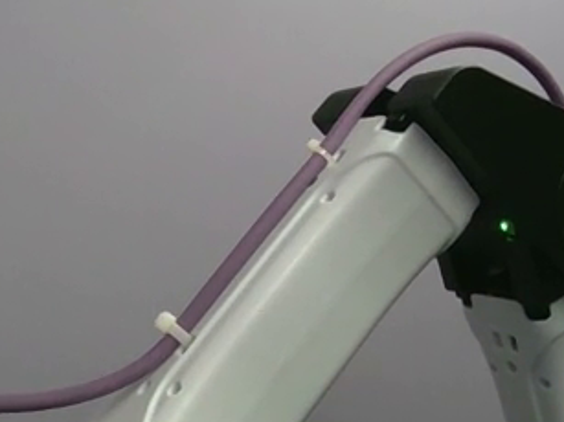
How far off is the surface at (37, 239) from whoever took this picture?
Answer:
85.9 centimeters
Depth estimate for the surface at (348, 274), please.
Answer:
30.4 centimeters
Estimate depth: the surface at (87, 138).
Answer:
83.4 centimeters
